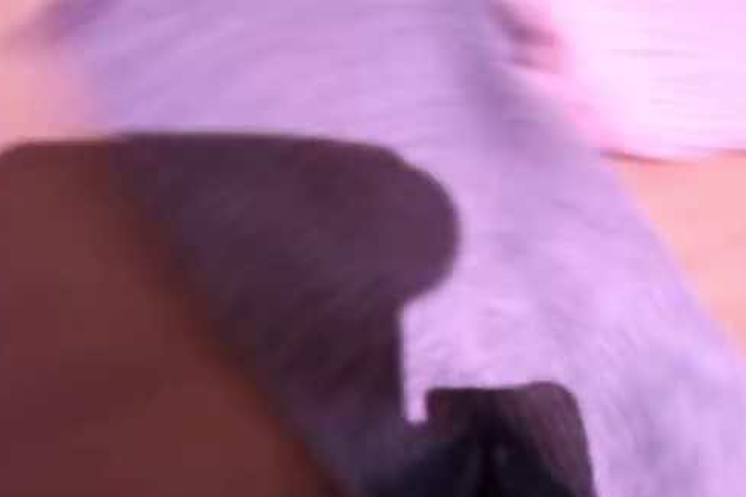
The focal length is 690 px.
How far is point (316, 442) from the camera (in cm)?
12.5
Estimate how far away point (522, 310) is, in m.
0.13
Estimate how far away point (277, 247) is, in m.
0.13
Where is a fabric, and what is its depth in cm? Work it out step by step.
Location: (485, 256)
Edge pixels: (257, 370), (596, 155)
Span in pixels = √((596 - 257)² + (370 - 155)²) = 401 px
Actual span ≈ 8.0 cm
Depth = focal length × actual span / span in pixels = 690 × 8.0 / 401 = 13.8 cm
